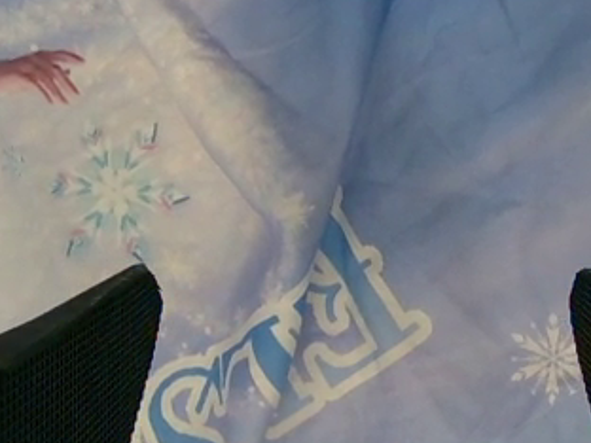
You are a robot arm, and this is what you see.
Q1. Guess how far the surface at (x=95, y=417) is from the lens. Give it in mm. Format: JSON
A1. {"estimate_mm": 123}

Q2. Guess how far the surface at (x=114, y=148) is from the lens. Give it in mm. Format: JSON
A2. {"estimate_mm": 338}

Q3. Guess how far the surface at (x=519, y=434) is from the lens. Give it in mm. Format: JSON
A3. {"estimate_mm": 290}

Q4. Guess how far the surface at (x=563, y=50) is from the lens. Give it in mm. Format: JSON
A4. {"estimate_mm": 272}

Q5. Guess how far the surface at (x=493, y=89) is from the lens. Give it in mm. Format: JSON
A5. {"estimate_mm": 282}

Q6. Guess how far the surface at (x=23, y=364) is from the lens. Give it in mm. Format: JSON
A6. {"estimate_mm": 100}

